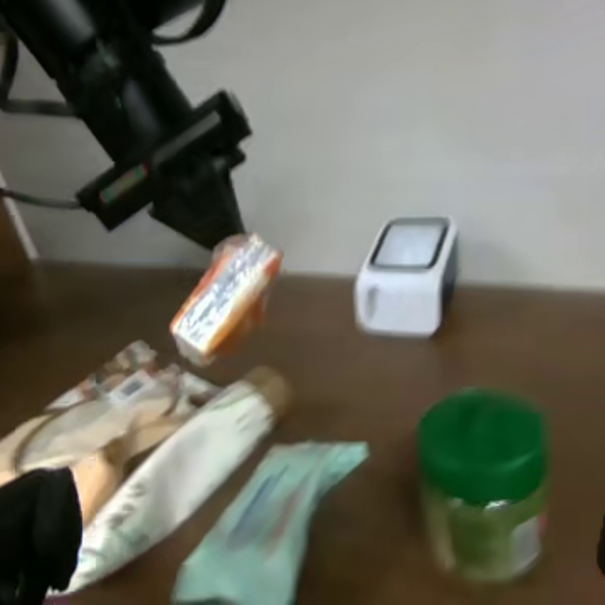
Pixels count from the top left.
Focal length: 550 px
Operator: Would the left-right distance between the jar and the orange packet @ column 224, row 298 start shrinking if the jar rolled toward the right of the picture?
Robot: no
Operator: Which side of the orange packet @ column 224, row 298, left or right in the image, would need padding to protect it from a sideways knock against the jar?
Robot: right
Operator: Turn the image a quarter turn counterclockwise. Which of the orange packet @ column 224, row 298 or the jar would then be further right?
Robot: the jar
